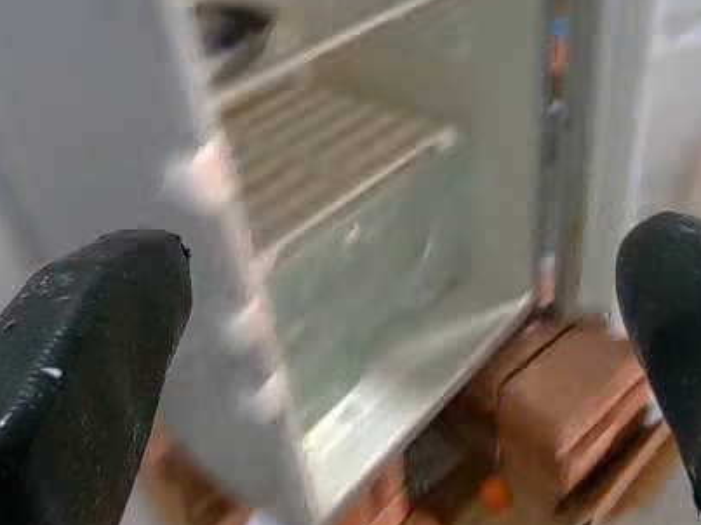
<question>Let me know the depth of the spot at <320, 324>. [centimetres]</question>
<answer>73.5 cm.</answer>
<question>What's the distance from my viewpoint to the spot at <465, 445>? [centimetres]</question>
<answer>99.6 cm.</answer>
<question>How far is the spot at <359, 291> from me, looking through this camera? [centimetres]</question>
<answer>76.2 cm.</answer>
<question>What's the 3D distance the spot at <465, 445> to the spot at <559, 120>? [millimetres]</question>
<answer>482 mm.</answer>
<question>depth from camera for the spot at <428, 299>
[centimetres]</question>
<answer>88.6 cm.</answer>
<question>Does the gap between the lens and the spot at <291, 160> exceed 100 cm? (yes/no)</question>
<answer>No.</answer>
